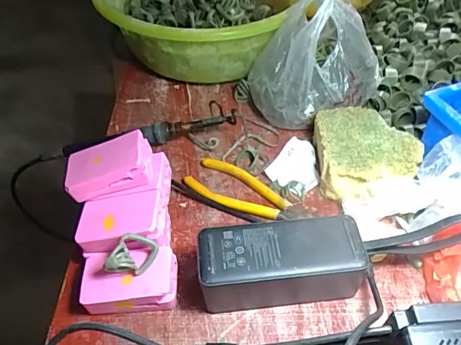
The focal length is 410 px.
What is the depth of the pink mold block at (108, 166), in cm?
36.0
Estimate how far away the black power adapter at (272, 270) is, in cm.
33.6
